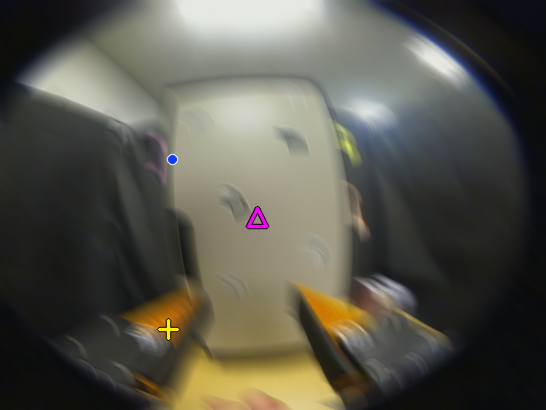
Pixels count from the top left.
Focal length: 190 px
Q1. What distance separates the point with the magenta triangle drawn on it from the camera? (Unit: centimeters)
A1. 33.8cm

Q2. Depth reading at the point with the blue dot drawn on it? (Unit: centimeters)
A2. 32.3cm

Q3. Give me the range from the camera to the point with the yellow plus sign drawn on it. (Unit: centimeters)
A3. 7.5cm

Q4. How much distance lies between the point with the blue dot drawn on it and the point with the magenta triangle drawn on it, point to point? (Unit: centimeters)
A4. 21.7cm

